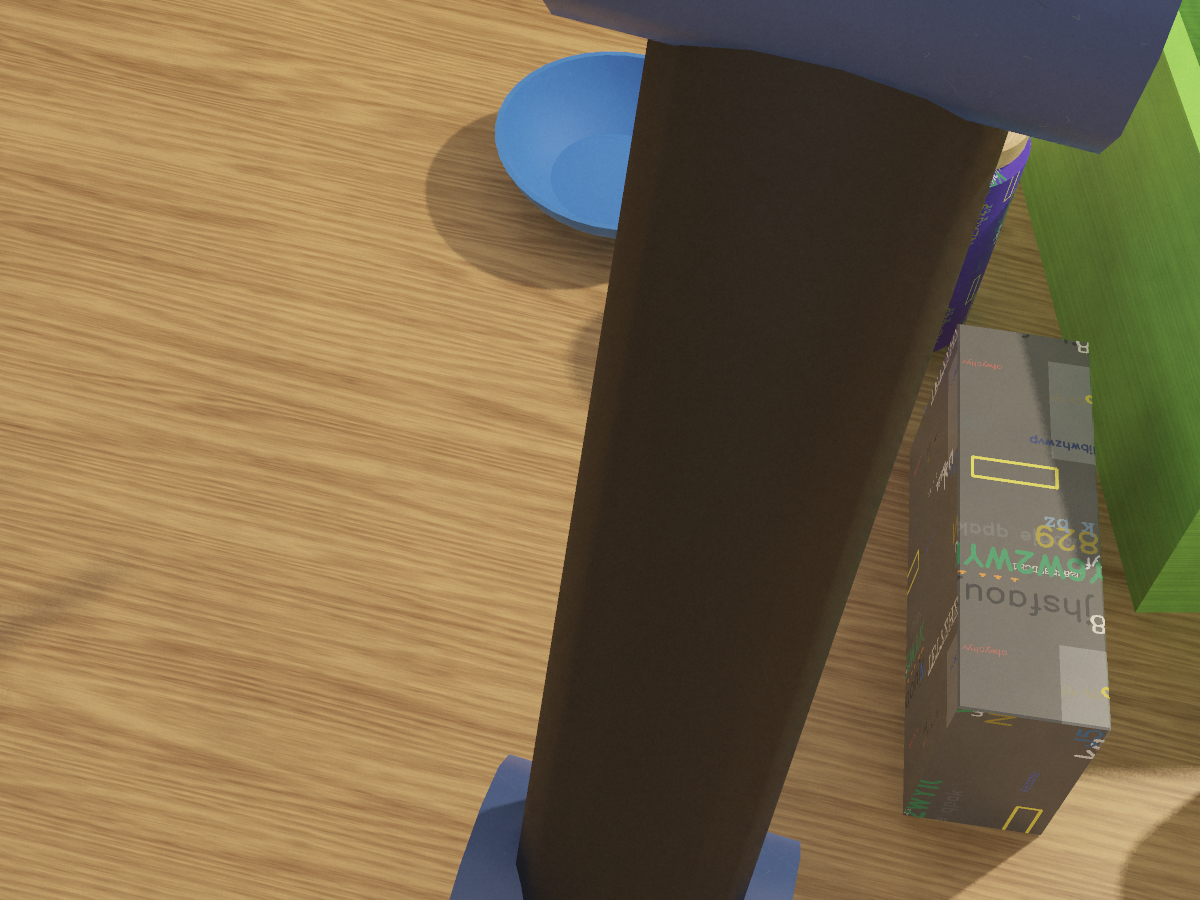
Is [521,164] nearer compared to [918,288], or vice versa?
[918,288]

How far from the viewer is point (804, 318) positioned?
0.329 metres

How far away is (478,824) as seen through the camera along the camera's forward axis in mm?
534

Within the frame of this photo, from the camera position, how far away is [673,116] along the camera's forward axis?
12.46 inches

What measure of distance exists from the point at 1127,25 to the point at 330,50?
774 millimetres

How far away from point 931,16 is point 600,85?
69.8cm

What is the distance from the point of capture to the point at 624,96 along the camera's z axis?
95.6 centimetres

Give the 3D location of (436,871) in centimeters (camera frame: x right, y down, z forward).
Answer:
(-6.5, 16.8, 70.6)

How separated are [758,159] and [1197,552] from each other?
522 mm

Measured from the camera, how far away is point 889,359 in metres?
0.344

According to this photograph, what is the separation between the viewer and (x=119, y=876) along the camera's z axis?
27.34 inches

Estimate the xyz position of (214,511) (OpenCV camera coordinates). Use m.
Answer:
(-0.174, 0.028, 0.798)

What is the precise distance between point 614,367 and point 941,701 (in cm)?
36.7

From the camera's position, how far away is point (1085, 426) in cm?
74.4

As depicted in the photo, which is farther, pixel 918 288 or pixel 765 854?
pixel 765 854

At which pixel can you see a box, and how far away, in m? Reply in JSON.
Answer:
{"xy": [1004, 585], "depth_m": 0.694}

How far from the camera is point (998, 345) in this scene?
76.7 cm

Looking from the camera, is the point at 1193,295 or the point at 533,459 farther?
the point at 533,459
